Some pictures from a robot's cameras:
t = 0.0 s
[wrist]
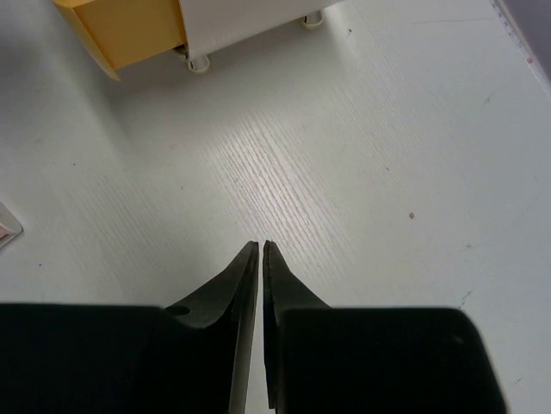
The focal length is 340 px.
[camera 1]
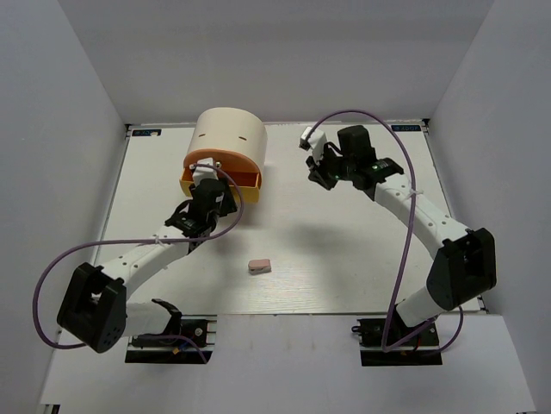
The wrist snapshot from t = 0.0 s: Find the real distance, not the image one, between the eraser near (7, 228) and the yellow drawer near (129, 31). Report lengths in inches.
approximately 8.3in
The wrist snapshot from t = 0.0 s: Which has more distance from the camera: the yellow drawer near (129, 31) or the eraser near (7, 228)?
the eraser
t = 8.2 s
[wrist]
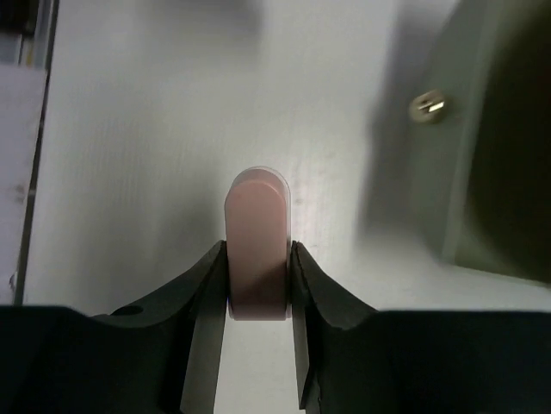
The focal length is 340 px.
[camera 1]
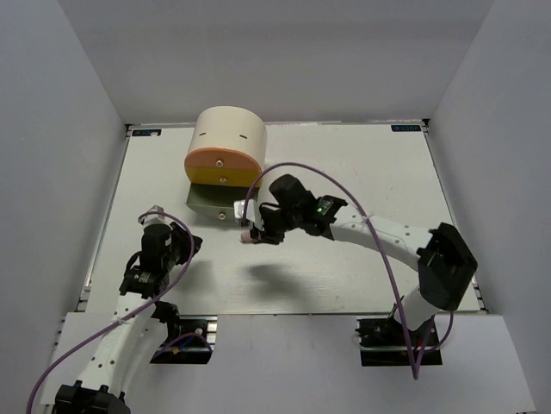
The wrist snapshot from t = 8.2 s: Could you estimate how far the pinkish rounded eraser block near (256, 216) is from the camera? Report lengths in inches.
approximately 4.8in
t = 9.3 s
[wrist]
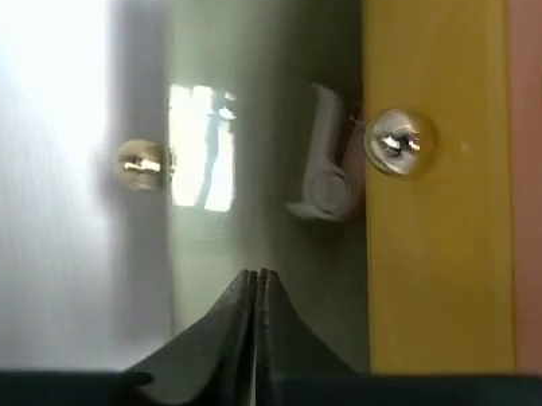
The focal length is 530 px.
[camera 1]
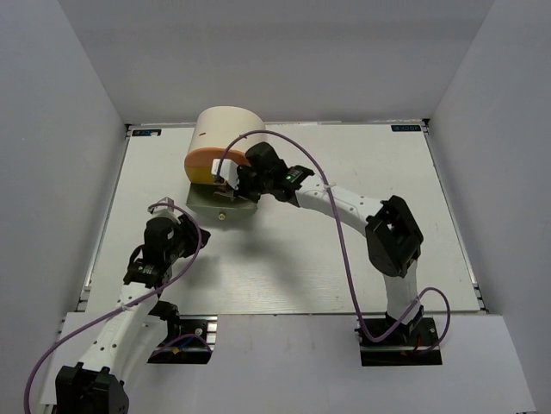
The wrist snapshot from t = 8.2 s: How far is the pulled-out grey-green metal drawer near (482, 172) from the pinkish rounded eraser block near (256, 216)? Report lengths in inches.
approximately 9.4in
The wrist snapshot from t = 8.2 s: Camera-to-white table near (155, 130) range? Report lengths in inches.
approximately 10.5in
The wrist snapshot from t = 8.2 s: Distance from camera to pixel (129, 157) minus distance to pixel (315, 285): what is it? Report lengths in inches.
approximately 6.7in
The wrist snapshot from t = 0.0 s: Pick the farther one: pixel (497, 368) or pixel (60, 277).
pixel (497, 368)
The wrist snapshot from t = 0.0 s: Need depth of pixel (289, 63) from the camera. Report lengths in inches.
approximately 13.7in
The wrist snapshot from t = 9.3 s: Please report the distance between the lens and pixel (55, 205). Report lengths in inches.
approximately 10.6in
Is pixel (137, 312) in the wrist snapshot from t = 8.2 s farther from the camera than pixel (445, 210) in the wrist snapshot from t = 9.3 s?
no
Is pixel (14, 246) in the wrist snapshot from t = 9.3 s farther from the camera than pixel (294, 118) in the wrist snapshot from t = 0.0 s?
no
